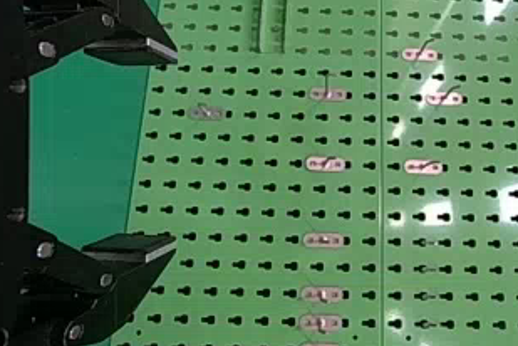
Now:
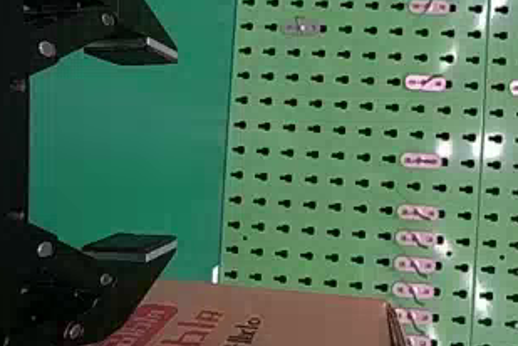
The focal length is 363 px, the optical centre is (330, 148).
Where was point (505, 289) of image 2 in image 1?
out of view
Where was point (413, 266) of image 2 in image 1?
out of view
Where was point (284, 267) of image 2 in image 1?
out of view
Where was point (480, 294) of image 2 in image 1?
out of view
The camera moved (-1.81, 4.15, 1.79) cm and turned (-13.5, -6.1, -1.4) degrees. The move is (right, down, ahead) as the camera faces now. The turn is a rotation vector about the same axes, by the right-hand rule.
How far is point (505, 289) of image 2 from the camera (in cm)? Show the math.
In image 1: out of view, so can't triangulate
Estimated depth ≈ 68.8 cm
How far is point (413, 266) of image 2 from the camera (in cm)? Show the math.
In image 1: out of view, so can't triangulate
Estimated depth ≈ 70.3 cm
